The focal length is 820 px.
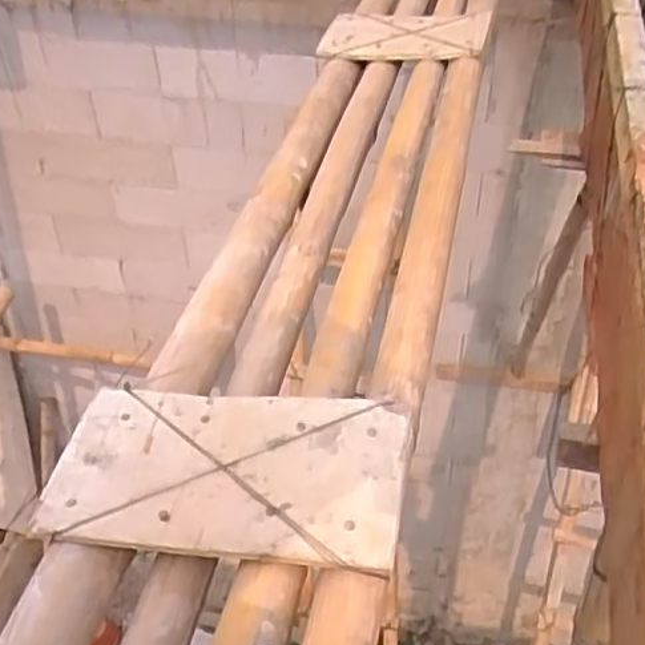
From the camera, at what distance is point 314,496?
26.90 inches

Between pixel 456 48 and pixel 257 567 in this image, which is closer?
pixel 257 567

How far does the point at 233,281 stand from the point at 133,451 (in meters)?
0.280

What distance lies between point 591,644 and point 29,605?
98.6cm

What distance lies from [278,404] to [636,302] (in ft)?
1.204

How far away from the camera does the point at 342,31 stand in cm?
145.8

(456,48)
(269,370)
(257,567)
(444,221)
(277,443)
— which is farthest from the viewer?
(456,48)

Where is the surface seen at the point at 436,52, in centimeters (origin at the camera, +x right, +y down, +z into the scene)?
(19.1, -45.1, 135.5)

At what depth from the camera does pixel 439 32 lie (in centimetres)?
137.5

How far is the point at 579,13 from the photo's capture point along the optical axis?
2.179 meters

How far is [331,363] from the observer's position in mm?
841

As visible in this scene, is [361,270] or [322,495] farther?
[361,270]

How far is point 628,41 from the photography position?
1212mm

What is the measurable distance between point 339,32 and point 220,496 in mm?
1013

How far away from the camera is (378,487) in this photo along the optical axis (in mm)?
682

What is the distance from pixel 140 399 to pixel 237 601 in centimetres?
23.8

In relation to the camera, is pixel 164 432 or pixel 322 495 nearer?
pixel 322 495

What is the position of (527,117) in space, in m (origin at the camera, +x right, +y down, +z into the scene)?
(0.645, -0.646, 2.562)

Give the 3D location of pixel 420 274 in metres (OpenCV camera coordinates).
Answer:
(0.112, -0.055, 0.929)

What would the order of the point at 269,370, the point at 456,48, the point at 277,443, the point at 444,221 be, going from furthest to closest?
the point at 456,48 → the point at 444,221 → the point at 269,370 → the point at 277,443

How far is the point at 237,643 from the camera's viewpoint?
606 millimetres

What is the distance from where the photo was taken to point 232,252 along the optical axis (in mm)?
1003

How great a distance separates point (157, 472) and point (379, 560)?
213 mm
